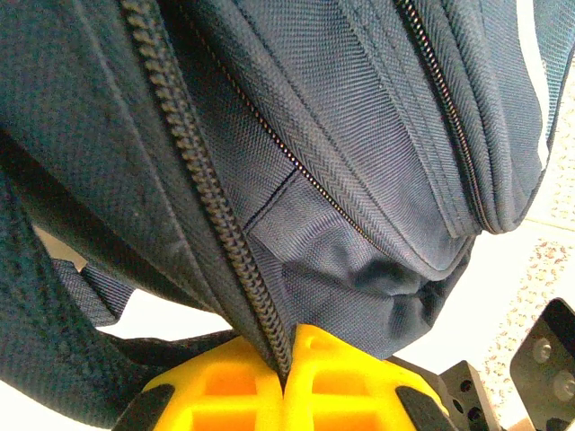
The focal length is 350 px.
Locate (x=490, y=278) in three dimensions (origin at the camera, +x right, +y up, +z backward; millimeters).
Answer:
(459, -133, -771)

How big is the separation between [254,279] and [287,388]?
21 mm

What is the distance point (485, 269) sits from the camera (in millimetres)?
719

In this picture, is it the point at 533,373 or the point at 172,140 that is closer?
the point at 172,140

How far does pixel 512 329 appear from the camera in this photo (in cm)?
77.8

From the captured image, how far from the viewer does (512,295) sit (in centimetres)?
81.1

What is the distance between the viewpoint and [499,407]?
721 mm

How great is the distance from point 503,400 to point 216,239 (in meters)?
0.89

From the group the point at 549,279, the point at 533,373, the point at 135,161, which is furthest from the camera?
the point at 549,279

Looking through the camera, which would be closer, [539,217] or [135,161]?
[135,161]

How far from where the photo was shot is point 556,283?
2.581ft

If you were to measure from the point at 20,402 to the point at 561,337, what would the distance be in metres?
0.22

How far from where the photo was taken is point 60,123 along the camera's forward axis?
52 millimetres

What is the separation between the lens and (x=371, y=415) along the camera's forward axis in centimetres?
5.9

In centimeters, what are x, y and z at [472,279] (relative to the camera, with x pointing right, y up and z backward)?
(36.0, -11.6, -66.3)

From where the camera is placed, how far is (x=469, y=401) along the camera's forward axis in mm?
161

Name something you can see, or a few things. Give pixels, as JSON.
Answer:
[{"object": "limp backpack", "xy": [359, 135]}]
